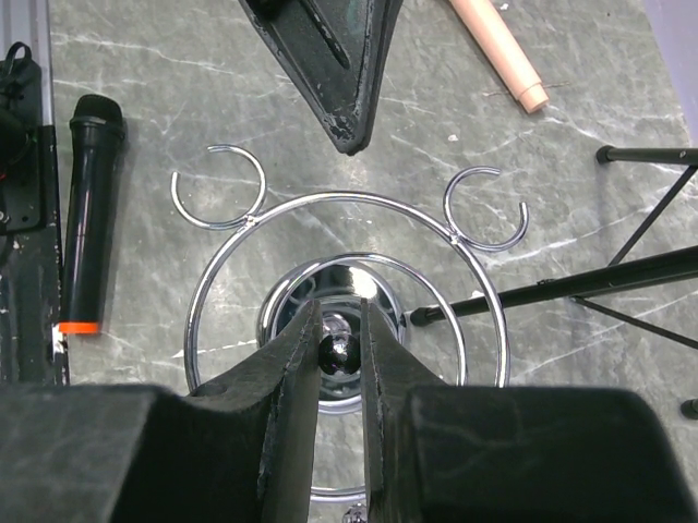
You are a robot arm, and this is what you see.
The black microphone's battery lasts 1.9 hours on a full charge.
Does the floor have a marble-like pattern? Yes, it is grey with pale, marble-like veins.
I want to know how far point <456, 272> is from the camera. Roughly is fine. 45 cm
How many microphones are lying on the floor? There is one microphone.
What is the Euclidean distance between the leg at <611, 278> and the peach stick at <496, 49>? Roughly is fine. 33 cm
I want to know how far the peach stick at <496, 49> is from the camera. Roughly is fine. 47 cm
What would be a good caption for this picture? A gripper hovers over a shiny curled-wire stand on a grey marbled floor.
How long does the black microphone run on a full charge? 1.9 hours
